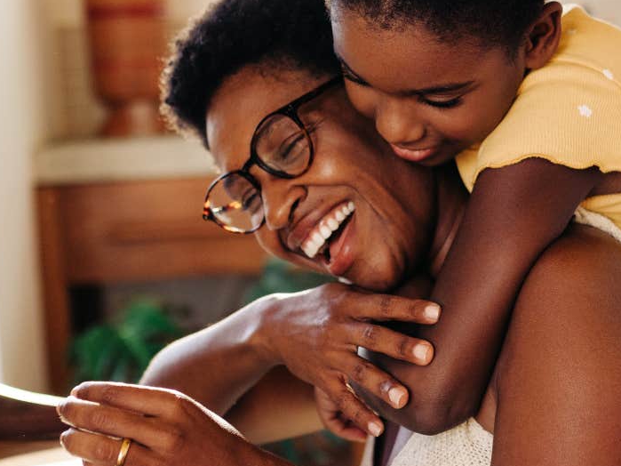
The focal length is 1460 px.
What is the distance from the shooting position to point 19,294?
12.5ft

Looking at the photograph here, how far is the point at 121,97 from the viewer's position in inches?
174

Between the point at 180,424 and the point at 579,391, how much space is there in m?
0.30

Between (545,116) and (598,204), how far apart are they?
12 cm

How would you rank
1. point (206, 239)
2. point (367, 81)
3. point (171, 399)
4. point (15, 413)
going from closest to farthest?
point (171, 399) < point (367, 81) < point (15, 413) < point (206, 239)

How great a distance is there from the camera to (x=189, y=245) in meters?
4.14

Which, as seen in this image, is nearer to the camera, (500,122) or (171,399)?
(171,399)

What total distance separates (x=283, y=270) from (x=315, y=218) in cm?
262

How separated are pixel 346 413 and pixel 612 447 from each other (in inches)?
15.2

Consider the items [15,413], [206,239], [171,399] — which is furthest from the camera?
[206,239]

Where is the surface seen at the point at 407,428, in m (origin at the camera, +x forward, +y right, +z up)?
(1.32, 0.09, -0.18)

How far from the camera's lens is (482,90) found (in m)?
1.33

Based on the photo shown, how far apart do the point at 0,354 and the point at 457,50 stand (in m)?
2.43

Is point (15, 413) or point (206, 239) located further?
point (206, 239)

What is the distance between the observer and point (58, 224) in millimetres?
4116

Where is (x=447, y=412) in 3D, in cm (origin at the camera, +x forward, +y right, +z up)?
(124, 12, -15)

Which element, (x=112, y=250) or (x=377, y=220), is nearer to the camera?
(x=377, y=220)

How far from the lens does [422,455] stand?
4.26 ft

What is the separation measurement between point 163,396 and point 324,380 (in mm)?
320

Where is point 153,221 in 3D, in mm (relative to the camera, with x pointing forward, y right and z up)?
(4129, -436, 29)

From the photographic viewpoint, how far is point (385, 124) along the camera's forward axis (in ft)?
4.39

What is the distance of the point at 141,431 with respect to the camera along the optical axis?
3.55 ft

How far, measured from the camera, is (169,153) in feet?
13.4
